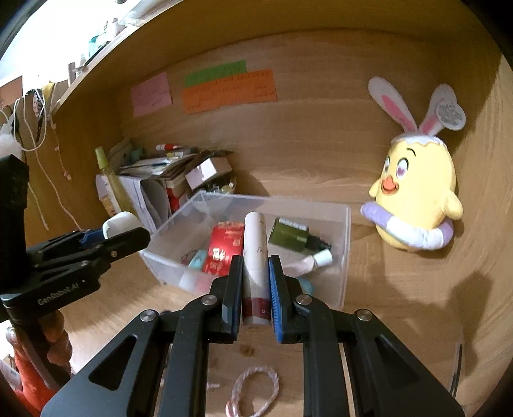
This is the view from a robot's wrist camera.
Suppose you skip the white tube except when it is farther from the camera than the green bottle near (289, 236). Do you skip the white tube?
Answer:
yes
If the camera's near clipping plane were pushed steadily outward, which of the white tube or the green bottle near (289, 236) would get clipped first?
Answer:
the white tube
